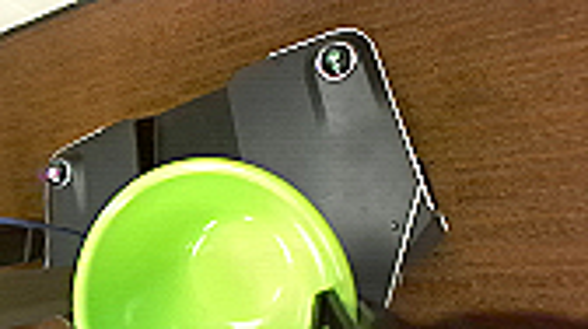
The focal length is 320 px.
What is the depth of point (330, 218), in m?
0.40
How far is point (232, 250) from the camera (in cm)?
17.8
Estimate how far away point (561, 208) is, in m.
0.54
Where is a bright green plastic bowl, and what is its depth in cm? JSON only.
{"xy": [211, 253], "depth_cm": 18.1}
